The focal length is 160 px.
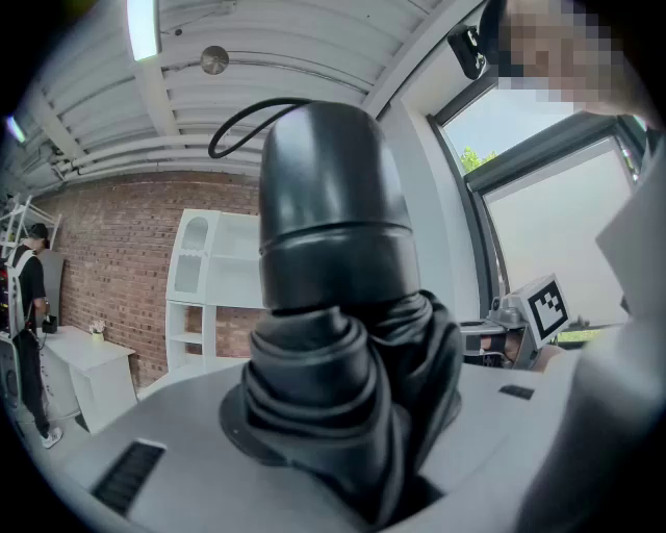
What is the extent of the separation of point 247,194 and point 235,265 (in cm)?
75.0

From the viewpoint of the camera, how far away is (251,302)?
1.159 m

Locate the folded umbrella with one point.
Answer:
(333, 259)

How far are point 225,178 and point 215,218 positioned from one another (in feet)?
2.396

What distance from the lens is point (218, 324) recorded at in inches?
42.69

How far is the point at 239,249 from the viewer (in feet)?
3.934

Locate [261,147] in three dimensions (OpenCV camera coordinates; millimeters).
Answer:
(-598, -994, 1036)

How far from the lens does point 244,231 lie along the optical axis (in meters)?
1.233

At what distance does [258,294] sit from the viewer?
1.192 m

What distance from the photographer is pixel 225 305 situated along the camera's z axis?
90.8 cm

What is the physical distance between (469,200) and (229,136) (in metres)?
1.723

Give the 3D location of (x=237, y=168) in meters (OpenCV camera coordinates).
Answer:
(-0.937, -0.971, 1.231)

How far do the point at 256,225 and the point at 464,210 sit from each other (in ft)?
4.524

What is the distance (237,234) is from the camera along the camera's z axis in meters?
1.208

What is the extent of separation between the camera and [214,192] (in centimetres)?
123.9
